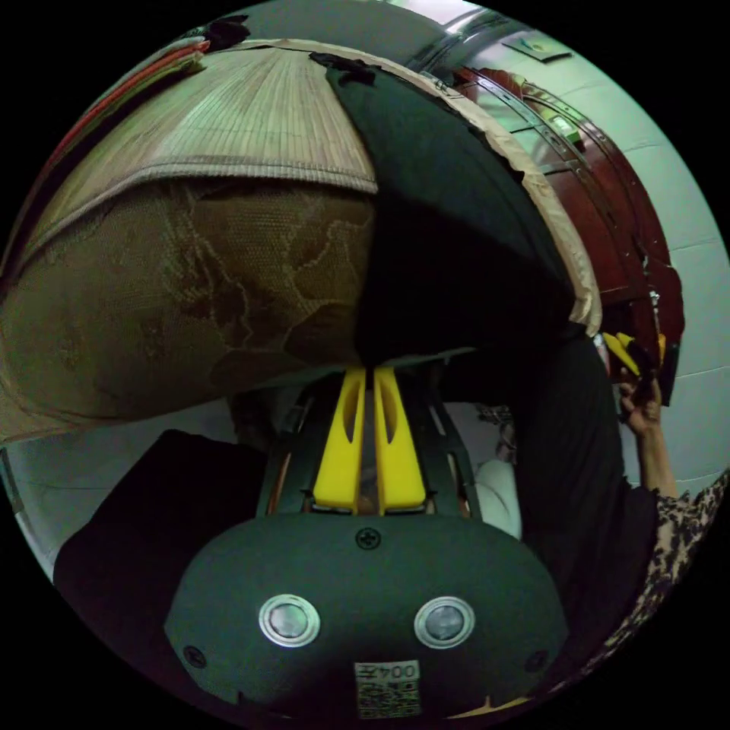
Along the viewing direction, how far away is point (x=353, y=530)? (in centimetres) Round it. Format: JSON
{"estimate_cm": 5}
